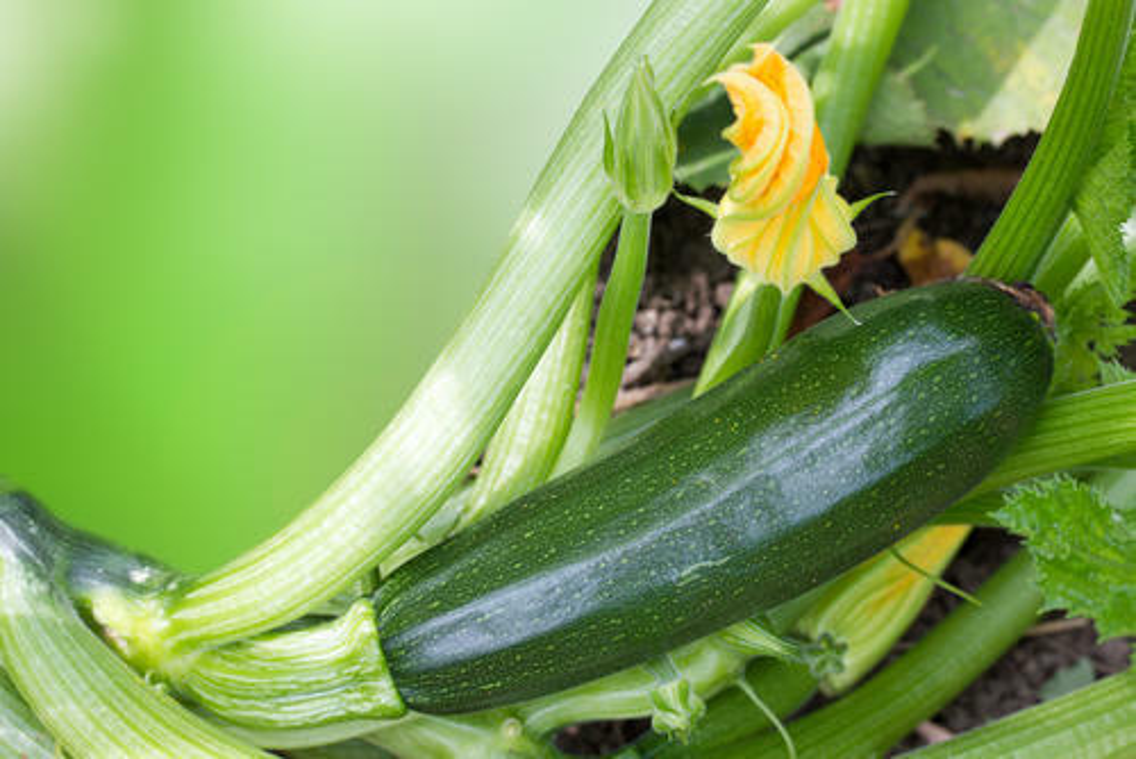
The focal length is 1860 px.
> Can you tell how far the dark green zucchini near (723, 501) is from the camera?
The image puts the dark green zucchini near (723, 501) at a depth of 520 millimeters.
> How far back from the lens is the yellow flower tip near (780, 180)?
The estimated depth of the yellow flower tip near (780, 180) from the camera is 493 millimeters.
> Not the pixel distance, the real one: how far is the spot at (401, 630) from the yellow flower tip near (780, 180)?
From the spot at (401, 630) to the yellow flower tip near (780, 180) it is 166 millimeters.
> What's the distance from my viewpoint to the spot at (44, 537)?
From where the picture was taken, the spot at (44, 537) is about 546 millimeters away.
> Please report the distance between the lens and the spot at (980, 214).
In camera coordinates, the spot at (980, 214) has a depth of 708 millimeters.
